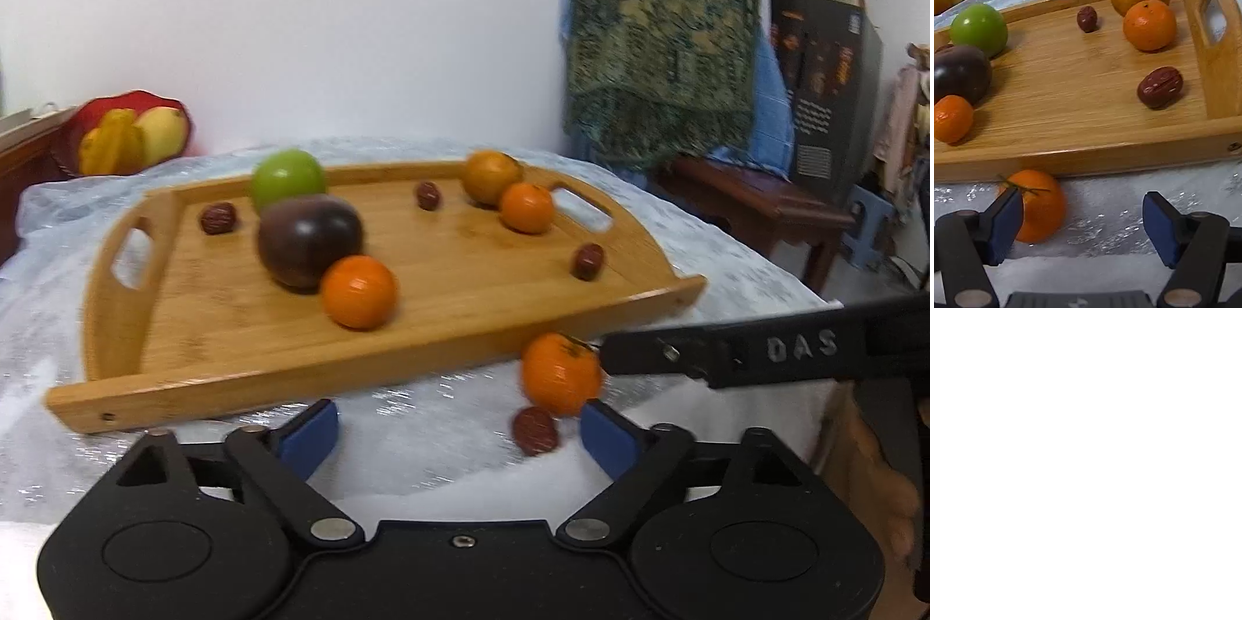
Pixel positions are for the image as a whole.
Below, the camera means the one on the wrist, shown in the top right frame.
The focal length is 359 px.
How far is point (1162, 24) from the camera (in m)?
0.260
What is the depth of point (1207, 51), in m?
0.241
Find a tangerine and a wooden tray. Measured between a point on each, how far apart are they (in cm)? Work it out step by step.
Tangerine: at (1043, 207), depth ≈ 18.0 cm
Wooden tray: at (1224, 135), depth ≈ 16.9 cm
Offset across the image ≈ 9.8 cm
Depth offset = 18.0 − 16.9 = 1.1 cm
Distance = √(offset across the image² + depth offset²) = √(9.8² + 1.1²) = 9.9 cm
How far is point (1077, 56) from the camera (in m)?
0.309
